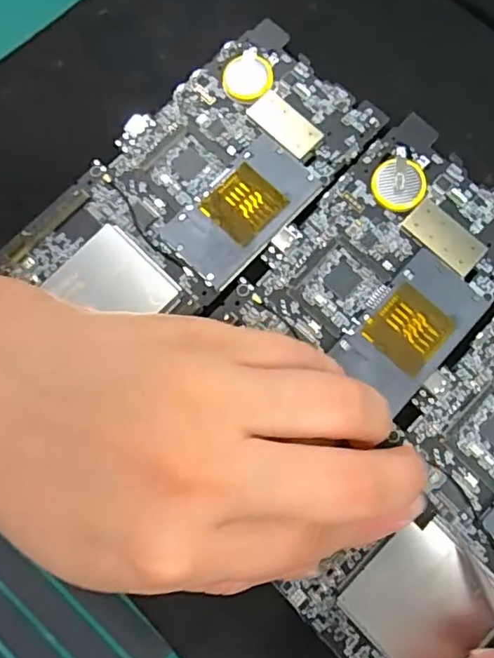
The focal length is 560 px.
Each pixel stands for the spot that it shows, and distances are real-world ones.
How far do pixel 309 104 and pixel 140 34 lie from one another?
87 millimetres

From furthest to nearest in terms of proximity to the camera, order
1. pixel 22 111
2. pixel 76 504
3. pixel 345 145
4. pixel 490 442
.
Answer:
pixel 22 111 > pixel 345 145 > pixel 490 442 > pixel 76 504

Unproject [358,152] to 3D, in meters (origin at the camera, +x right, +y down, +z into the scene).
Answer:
(0.044, -0.069, 0.208)

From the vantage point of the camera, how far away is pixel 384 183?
200 mm

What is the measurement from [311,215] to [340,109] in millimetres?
48

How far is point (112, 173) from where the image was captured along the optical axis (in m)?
0.224

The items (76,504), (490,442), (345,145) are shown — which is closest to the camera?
(76,504)

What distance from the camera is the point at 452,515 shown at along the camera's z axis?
0.184 metres

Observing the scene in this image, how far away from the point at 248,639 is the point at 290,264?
5.05 inches

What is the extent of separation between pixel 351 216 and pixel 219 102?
0.237 ft

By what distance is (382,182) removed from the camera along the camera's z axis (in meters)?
0.200

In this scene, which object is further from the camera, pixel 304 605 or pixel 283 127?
pixel 283 127

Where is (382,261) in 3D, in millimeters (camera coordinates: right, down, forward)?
(51, -25, 200)

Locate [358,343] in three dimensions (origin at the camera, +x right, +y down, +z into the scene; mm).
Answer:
(41, 5, 195)

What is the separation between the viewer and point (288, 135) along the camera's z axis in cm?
21.2

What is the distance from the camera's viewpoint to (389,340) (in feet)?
0.637

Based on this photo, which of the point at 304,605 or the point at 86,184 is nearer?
the point at 304,605

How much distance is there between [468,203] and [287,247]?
7.0 cm

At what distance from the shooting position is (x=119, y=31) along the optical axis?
247mm

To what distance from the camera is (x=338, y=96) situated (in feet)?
0.701

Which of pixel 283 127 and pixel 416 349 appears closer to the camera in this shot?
pixel 416 349

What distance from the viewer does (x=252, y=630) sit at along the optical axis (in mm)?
194

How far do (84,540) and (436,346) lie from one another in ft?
0.406
